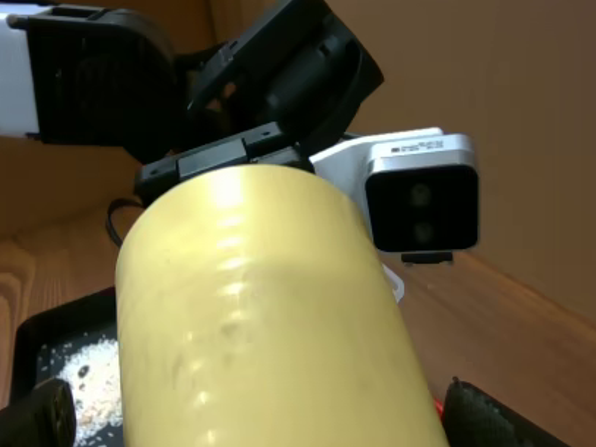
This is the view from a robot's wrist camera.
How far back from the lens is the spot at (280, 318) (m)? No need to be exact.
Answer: 0.08 metres
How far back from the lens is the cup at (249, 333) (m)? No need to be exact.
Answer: 0.08 metres
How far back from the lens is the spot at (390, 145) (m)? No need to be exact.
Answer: 0.19 metres
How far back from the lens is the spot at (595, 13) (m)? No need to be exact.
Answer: 0.40 metres
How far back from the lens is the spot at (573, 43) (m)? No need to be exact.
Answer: 0.42 metres
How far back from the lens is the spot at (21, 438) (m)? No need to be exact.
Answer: 0.07 metres
